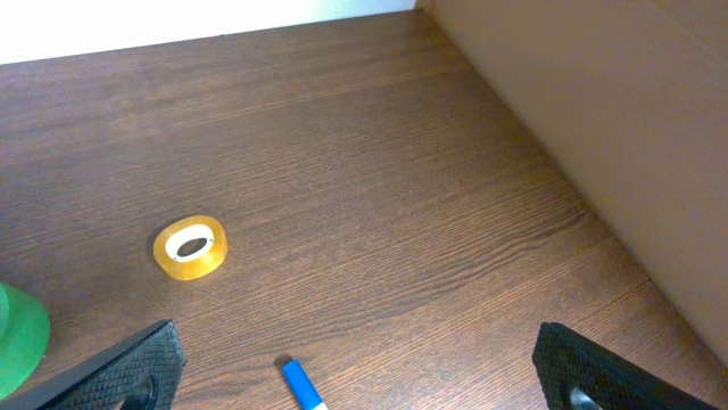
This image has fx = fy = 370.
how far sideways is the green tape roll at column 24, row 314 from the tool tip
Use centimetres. 23.9 centimetres to the left
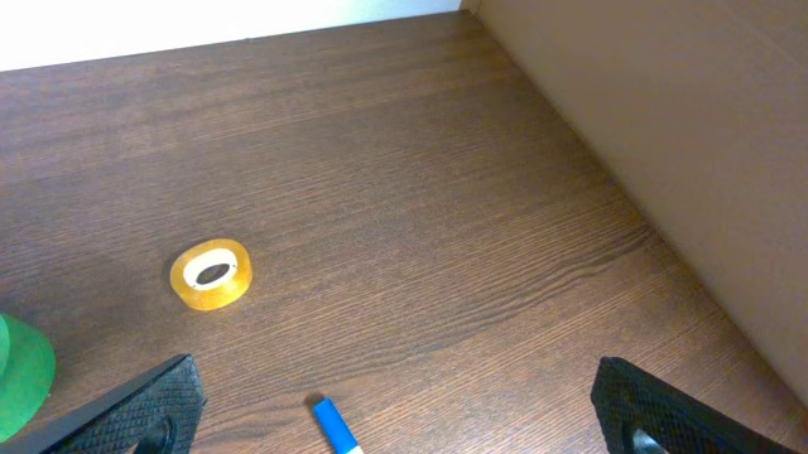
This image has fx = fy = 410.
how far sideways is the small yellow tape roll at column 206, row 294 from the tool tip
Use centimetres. 14.9 centimetres to the left
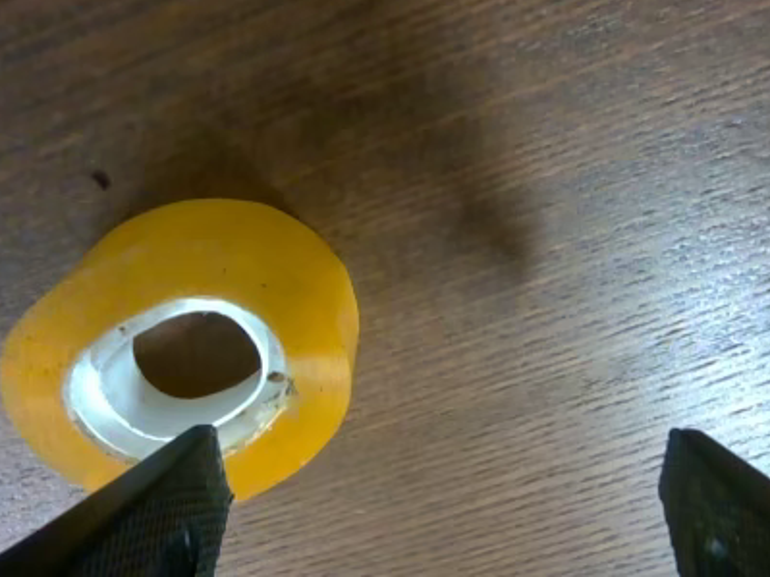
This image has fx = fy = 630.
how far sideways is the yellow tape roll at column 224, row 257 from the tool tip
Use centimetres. 3.4 centimetres to the left
